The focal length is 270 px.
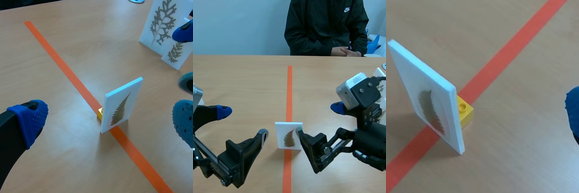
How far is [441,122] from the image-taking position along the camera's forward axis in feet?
0.75

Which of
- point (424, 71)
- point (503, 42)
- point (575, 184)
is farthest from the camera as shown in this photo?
point (503, 42)

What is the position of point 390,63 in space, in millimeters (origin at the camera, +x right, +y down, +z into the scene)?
(-110, -40, 318)

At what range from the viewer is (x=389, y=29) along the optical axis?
1.127ft

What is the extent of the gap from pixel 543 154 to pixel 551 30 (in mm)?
162

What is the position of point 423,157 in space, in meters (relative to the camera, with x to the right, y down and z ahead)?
(-0.058, 0.059, 0.263)

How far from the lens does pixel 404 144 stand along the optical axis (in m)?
0.27

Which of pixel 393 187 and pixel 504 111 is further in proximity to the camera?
pixel 504 111

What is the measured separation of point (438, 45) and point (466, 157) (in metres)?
0.14

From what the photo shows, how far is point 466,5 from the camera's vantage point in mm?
363

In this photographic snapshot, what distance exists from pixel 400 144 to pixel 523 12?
228 millimetres

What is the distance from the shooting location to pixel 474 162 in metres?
0.26

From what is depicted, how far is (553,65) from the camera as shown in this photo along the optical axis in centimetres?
31.2

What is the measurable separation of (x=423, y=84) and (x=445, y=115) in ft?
0.10

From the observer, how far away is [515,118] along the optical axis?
28.1cm

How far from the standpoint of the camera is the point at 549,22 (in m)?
0.34

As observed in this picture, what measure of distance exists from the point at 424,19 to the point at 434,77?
0.21 metres

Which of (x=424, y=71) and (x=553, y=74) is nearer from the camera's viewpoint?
(x=424, y=71)

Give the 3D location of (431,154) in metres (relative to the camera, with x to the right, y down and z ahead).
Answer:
(-0.050, 0.057, 0.264)

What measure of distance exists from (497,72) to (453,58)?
0.182 feet

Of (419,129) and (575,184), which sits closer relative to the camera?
(575,184)

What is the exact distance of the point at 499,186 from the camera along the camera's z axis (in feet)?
0.81

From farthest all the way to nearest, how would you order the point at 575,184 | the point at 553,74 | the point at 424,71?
the point at 553,74 → the point at 575,184 → the point at 424,71
